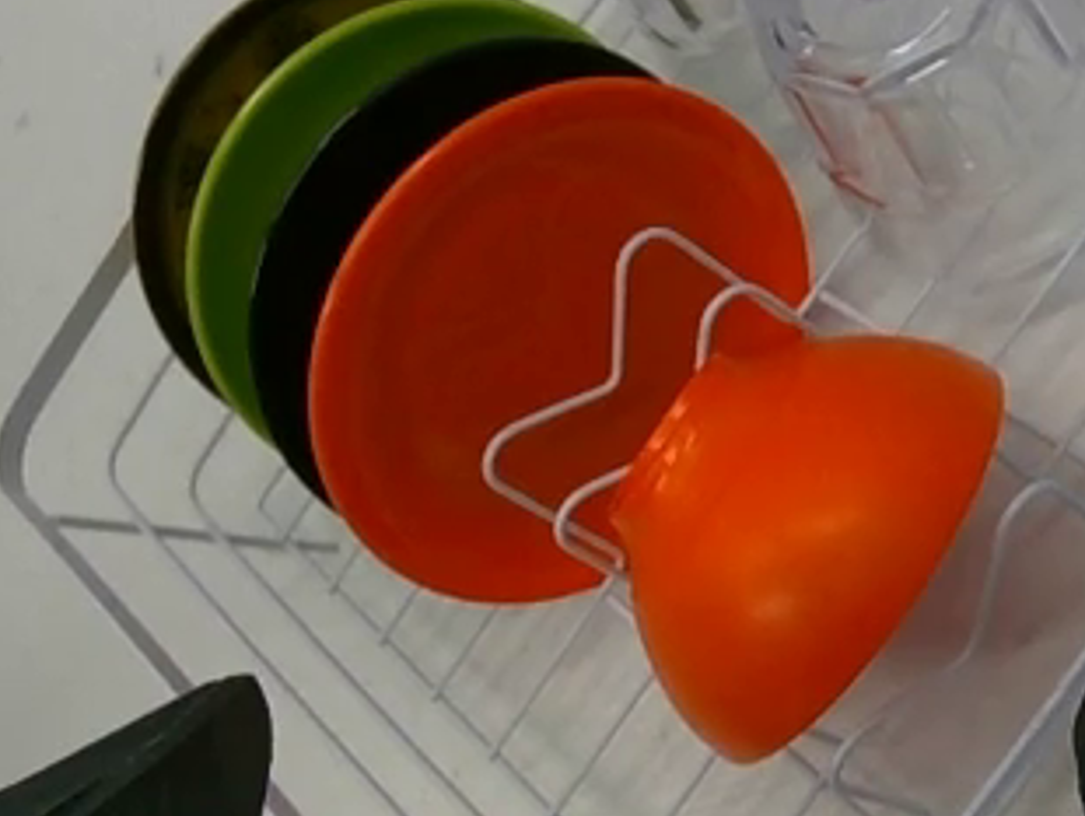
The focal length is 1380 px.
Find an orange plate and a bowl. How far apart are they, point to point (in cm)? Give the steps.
Orange plate: pixel (474, 295), depth ≈ 35.2 cm
Bowl: pixel (799, 492), depth ≈ 29.2 cm
Gap in the image plane ≈ 9.3 cm
Depth gap = 35.2 - 29.2 = 6.0 cm
Distance = sqrt(gap in the image plane^2 + depth gap^2) = sqrt(9.3^2 + 6.0^2) = 11.1 cm
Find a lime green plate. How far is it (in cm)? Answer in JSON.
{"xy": [362, 54], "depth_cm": 34.9}
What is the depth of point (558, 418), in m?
0.374
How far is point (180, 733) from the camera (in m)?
0.124
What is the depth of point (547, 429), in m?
0.374
